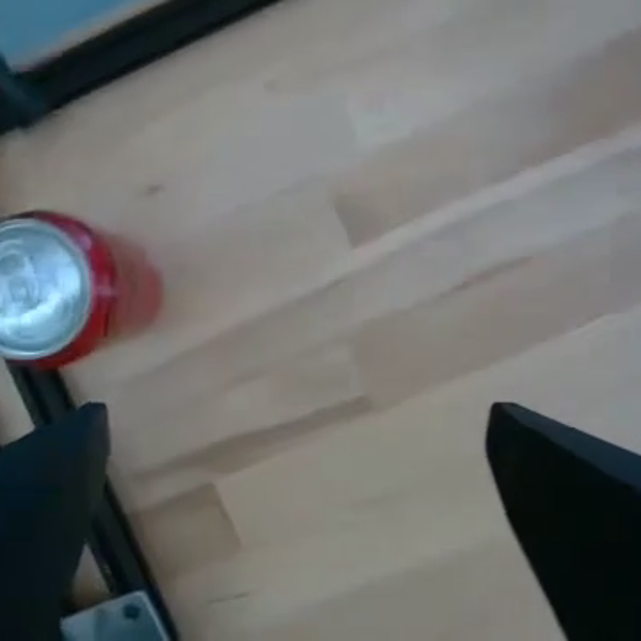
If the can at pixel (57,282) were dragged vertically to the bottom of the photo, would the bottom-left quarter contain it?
Yes.
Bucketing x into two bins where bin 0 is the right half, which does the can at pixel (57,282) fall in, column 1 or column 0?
Column 1.
